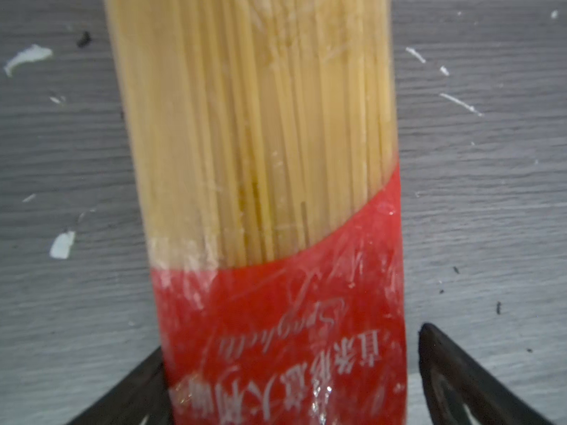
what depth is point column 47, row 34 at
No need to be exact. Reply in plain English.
Looks like 0.08 m.
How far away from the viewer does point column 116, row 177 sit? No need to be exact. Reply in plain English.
0.09 m, roughly.
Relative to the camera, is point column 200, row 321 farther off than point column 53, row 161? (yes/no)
No
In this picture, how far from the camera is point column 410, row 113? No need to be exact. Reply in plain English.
Somewhere near 0.09 m.
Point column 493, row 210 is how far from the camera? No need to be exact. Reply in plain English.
Close to 0.09 m.
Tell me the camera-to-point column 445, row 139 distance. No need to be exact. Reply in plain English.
Approximately 0.09 m.
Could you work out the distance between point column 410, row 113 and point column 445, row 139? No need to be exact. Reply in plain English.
Estimated: 0.02 m.
